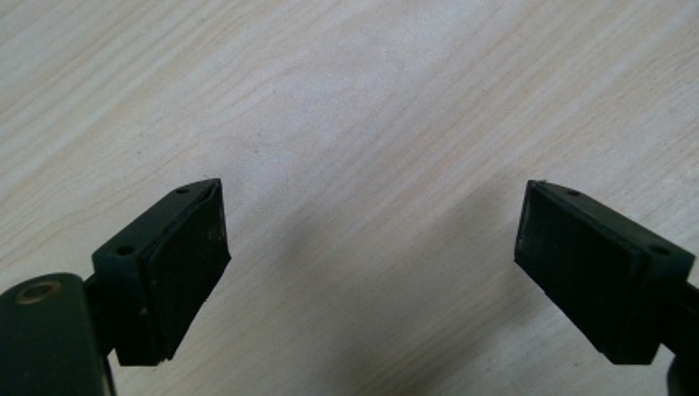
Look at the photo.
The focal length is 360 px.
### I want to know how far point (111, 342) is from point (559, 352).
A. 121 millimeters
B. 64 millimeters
A

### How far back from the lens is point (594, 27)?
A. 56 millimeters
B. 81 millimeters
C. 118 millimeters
C

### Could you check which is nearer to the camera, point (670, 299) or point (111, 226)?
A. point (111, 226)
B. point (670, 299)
B

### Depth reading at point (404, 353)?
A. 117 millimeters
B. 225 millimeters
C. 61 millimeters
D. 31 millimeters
A

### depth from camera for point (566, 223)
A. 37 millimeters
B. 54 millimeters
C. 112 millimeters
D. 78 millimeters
D

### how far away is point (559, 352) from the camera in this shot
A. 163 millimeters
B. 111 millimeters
B

